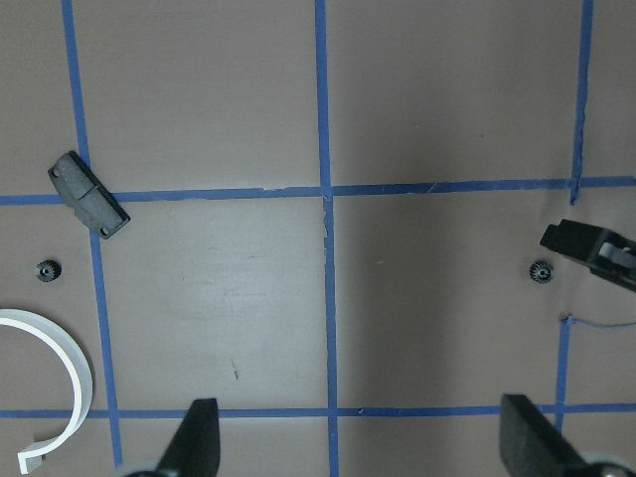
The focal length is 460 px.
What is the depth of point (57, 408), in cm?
51.0
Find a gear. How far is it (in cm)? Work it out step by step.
Pixel: (542, 272)
Edge pixels: (530, 268), (553, 276)
Apparent size = sqrt((553 - 530)^2 + (276 - 268)^2) = 24 px
Actual size ≈ 2.4 cm
Depth = focal length * actual size / apparent size = 460 * 2.4 / 24 = 46.0 cm
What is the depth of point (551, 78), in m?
0.433
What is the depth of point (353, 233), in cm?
46.5
